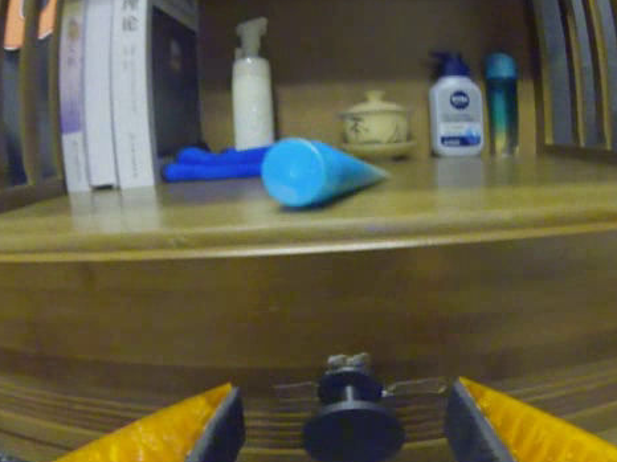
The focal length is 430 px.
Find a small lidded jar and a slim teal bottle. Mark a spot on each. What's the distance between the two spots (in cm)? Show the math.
Small lidded jar: at (375, 122), depth ≈ 51.0 cm
Slim teal bottle: at (501, 98), depth ≈ 54.8 cm
Gap across the image ≈ 19.2 cm
Depth gap = 54.8 − 51.0 = 3.8 cm
Straight-line distance = √(gap across the image² + depth gap²) = √(19.2² + 3.8²) = 19.6 cm
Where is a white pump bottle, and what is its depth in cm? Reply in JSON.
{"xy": [252, 88], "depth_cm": 50.5}
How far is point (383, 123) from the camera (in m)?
0.511
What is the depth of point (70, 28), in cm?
33.8
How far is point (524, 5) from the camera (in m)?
0.492
